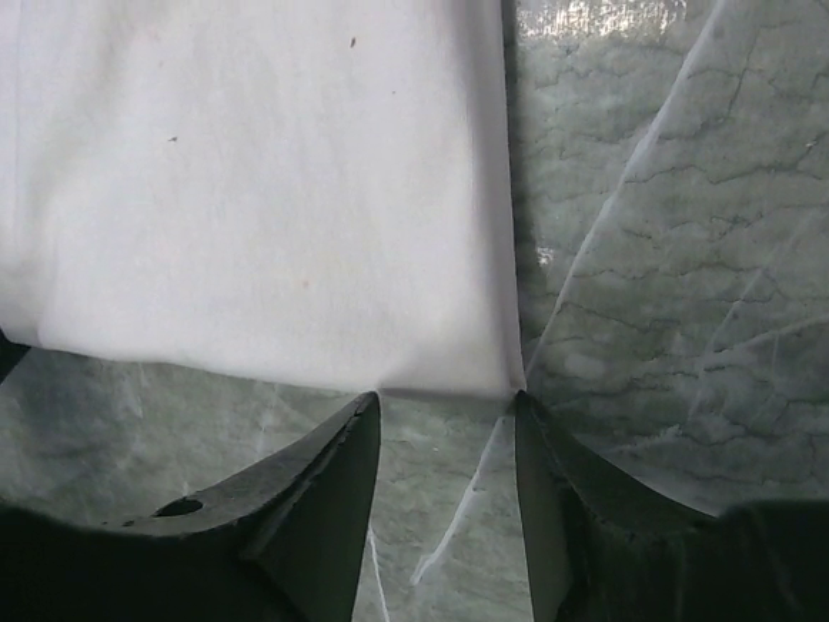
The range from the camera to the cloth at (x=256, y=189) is 6.1 inches.
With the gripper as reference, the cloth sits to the left.
